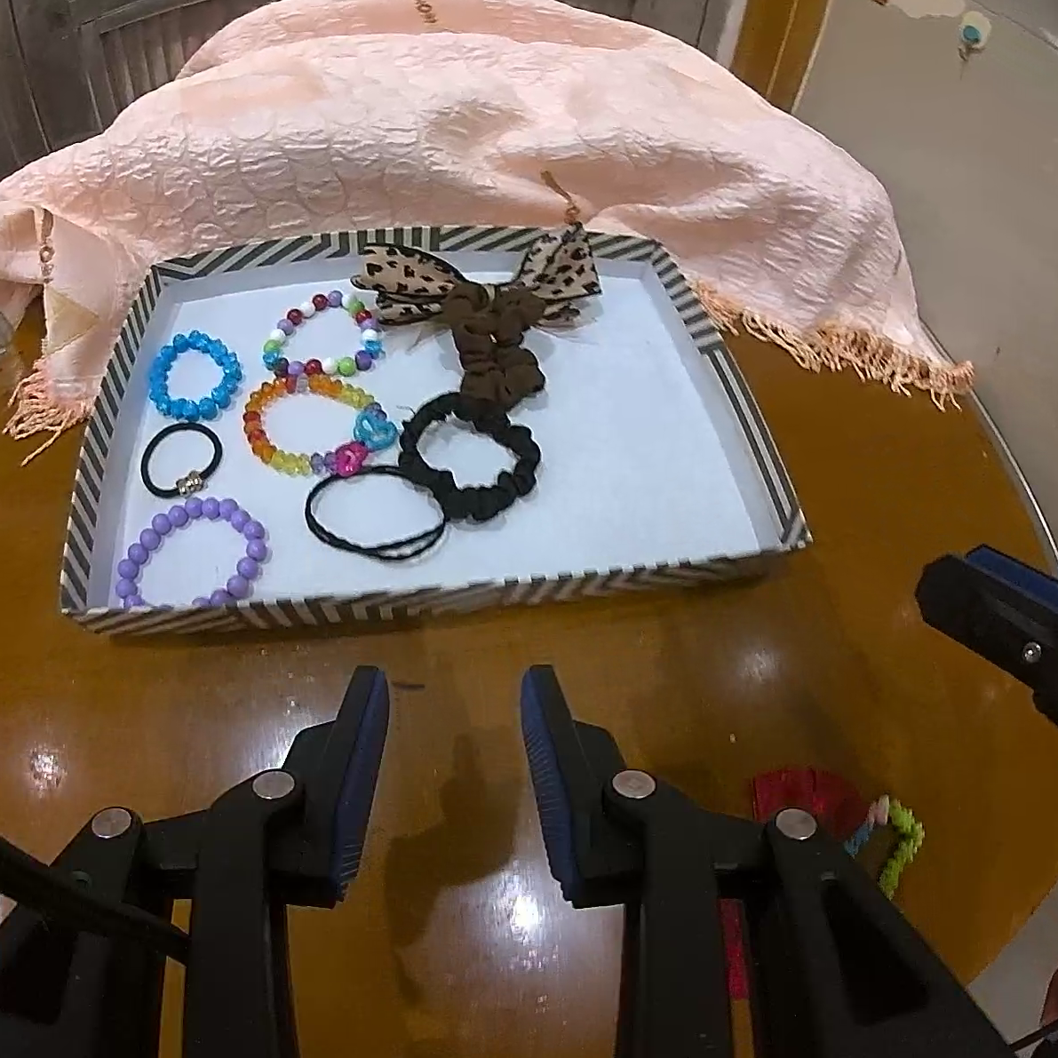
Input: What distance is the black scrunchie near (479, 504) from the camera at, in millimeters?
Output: 238
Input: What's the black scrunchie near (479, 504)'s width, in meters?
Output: 0.062
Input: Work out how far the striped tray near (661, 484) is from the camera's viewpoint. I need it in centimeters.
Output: 26.1
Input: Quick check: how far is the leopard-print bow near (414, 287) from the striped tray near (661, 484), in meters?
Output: 0.166
